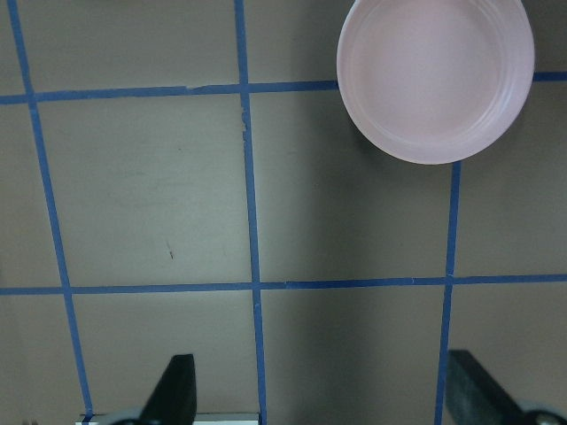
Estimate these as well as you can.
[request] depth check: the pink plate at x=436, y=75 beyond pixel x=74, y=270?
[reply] no
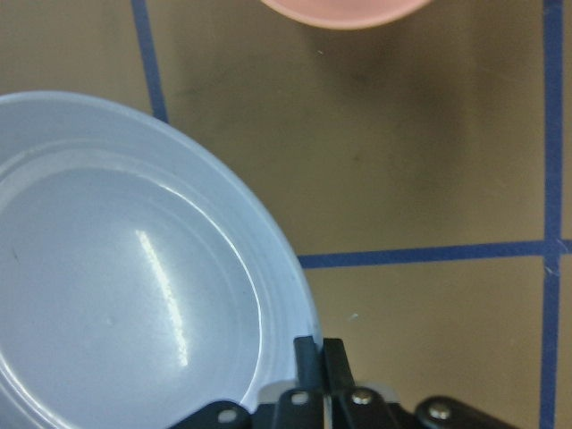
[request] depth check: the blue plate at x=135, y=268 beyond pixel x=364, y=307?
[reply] no
